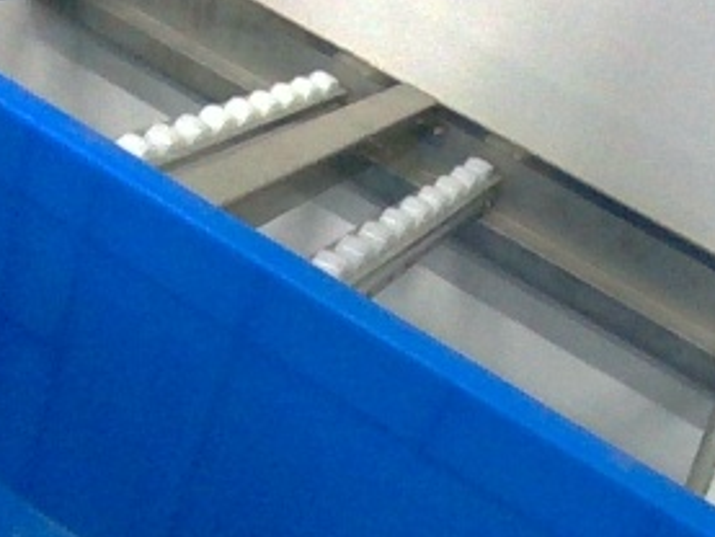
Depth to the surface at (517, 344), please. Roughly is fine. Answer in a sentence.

In this image, the depth of the surface at (517, 344) is roughly 0.96 metres.

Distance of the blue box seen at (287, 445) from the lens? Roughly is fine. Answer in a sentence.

The distance between the lens and the blue box seen at (287, 445) is 0.33 metres.

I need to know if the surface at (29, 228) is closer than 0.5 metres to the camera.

Yes.

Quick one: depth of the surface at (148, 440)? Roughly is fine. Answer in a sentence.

The distance from the camera to the surface at (148, 440) is 0.36 metres.

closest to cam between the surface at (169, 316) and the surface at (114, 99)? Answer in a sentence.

Between the surface at (114, 99) and the surface at (169, 316), the nearer to the camera turns out to be the surface at (169, 316).

